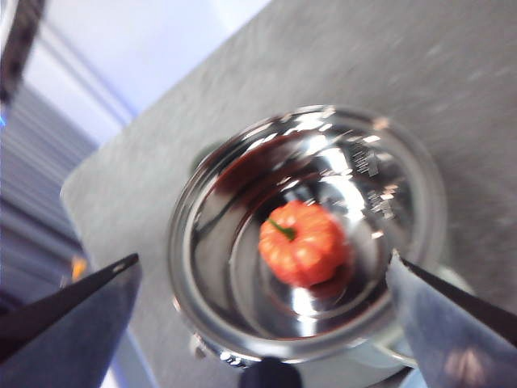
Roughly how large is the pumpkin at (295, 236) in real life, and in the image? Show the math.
True span ≈ 8.1 cm
Edges: (271, 212), (334, 276)
Span in pixels = √((334 - 271)² + (276 - 212)²) = 90 px
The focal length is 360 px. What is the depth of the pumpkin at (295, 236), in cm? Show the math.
Distance = focal length · true span / span in pixels = 360 · 8.1 / 90 = 32.4 cm
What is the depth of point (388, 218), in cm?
35.3
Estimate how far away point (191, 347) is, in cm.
41.8
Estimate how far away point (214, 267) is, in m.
0.358
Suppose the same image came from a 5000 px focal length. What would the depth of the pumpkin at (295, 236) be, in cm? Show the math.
Distance = focal length · true span / span in pixels = 5000 · 8.1 / 90 = 450.0 cm
